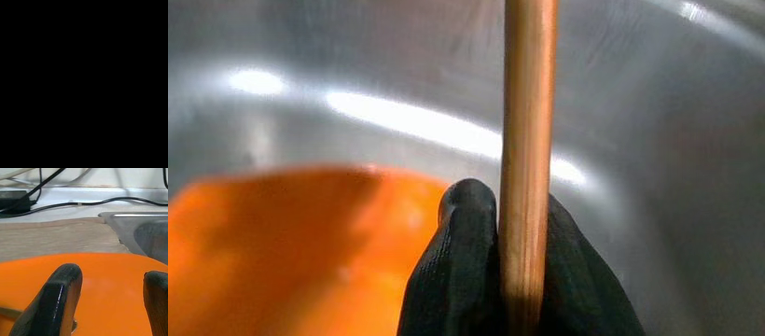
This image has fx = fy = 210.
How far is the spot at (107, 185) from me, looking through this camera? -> 50.2 centimetres.
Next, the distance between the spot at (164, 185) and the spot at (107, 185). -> 15.3 centimetres.
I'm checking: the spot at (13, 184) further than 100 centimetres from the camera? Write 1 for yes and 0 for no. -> 0
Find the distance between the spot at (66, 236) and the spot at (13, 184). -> 18.5 centimetres.
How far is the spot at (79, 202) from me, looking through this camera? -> 47.9 centimetres.
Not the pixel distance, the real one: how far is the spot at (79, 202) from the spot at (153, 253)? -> 20.9 centimetres.
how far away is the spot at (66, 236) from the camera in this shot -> 34.2 centimetres.
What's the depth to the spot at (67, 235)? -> 34.6 centimetres.
